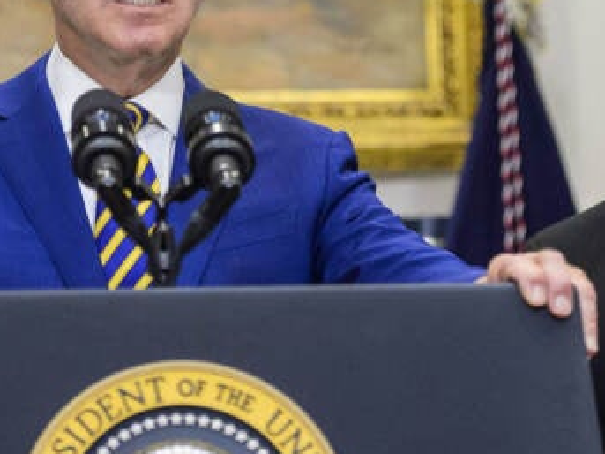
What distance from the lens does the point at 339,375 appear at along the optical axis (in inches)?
72.2

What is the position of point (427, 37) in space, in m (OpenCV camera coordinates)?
(0.38, -0.57, 5.18)

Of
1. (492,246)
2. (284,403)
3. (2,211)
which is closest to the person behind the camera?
(284,403)

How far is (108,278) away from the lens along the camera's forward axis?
7.64ft

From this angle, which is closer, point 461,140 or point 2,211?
point 2,211

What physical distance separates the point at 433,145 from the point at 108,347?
11.0ft

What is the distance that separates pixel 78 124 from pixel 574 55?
3.48m

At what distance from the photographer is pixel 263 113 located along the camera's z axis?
254 cm

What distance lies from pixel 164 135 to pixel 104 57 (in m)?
0.14

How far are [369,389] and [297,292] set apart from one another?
128 mm

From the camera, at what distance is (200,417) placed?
1.78 m

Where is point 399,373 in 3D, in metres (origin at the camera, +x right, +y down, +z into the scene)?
(0.10, 0.16, 1.85)

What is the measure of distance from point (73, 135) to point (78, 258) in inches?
16.8

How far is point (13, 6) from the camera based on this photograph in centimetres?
505

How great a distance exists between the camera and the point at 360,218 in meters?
2.48

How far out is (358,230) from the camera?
2.46 metres

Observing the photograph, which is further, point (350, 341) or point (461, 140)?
point (461, 140)

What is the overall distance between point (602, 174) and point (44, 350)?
354 centimetres

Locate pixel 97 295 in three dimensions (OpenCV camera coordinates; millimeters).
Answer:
(-215, 72, 1836)

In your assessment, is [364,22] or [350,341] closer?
[350,341]

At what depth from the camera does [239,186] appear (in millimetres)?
1906

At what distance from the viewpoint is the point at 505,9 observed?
16.1 feet

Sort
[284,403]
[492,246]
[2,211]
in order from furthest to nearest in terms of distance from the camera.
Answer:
[492,246], [2,211], [284,403]
